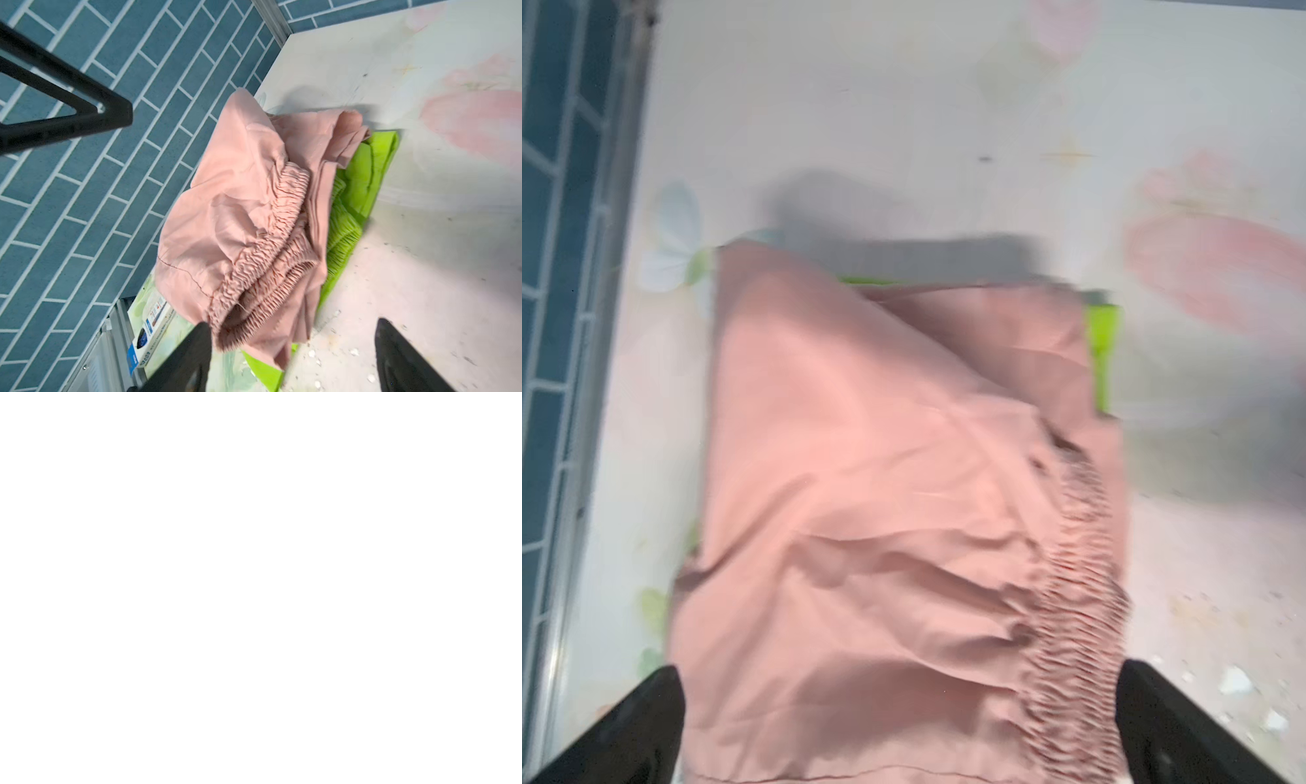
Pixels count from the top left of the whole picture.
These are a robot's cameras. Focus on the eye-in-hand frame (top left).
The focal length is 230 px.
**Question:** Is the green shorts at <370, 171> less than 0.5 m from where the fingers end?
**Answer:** yes

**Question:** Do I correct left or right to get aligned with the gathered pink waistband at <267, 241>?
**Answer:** From what I can see, left.

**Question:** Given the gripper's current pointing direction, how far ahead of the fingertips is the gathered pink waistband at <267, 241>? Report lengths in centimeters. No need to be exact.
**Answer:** Approximately 11 cm.

